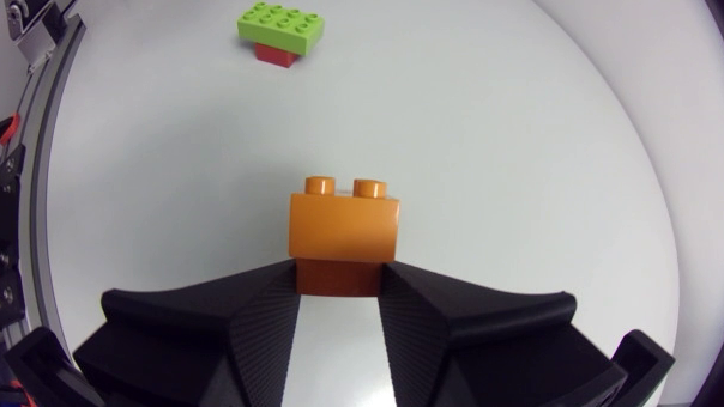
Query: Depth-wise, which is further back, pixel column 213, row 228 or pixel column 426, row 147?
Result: Pixel column 426, row 147.
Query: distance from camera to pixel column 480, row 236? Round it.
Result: Around 18 centimeters.
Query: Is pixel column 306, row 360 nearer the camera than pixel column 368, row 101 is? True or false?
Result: true
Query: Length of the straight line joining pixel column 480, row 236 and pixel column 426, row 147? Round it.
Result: The distance is about 8 centimeters.
